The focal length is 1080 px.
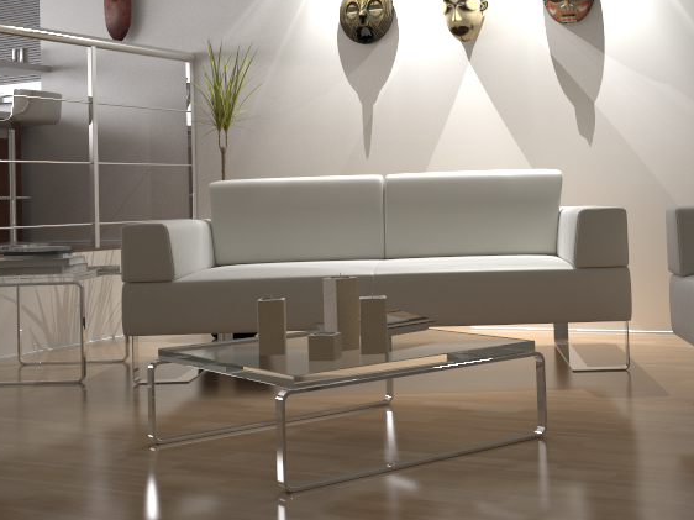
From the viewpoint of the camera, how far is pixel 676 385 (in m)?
3.48

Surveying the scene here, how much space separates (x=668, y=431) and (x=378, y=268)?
1323mm

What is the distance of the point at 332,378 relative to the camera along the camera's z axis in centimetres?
247

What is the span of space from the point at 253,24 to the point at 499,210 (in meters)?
2.16

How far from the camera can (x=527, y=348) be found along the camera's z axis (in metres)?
2.80

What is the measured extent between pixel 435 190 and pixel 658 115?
3.77ft

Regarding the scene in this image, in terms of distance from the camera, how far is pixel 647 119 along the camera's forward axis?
187 inches

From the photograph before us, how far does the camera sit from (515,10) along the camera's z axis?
16.5ft

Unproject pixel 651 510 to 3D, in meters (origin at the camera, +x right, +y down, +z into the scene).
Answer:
(0.60, 0.49, 2.14)

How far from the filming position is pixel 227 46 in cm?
592

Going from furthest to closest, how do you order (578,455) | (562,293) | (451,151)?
(451,151) > (562,293) > (578,455)

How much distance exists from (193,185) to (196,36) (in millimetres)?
836

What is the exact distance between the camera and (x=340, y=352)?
2.65 meters

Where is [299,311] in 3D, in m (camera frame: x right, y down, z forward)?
(-0.16, 0.18, 3.80)

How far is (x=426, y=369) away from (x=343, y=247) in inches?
70.8

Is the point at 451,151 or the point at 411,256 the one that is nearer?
the point at 411,256

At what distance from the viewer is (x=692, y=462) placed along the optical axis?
2496 millimetres

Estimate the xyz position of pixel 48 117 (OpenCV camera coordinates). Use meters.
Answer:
(-1.65, -0.79, 6.05)

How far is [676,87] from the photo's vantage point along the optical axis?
4675mm

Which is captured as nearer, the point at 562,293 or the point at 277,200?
the point at 562,293

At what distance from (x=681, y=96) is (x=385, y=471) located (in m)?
2.79

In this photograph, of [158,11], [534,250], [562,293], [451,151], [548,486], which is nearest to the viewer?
[548,486]

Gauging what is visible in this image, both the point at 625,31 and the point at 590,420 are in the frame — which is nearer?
the point at 590,420
